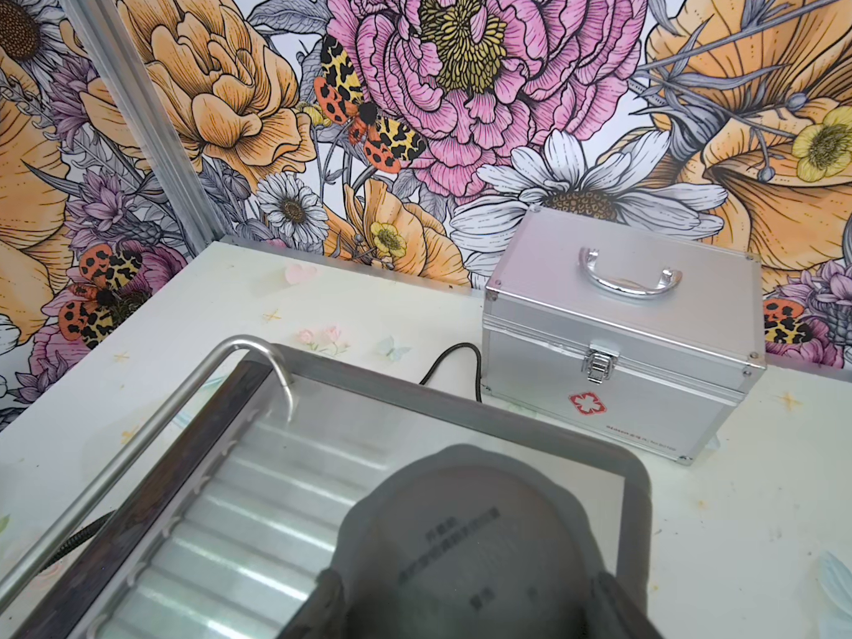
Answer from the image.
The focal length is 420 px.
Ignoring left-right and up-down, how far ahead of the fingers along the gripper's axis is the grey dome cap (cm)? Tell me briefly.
Around 0.6 centimeters forward.

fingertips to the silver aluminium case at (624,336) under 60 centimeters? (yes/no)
Yes.

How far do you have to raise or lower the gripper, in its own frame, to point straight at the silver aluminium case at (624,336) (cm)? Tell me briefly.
Move the gripper 7.4 centimeters down.

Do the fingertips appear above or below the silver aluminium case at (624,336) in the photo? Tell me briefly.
The fingertips appear below the silver aluminium case at (624,336) in the photo.

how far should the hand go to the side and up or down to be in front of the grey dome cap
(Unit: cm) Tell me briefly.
Just 0.2 centimeters to the left and 0.8 centimeters up.

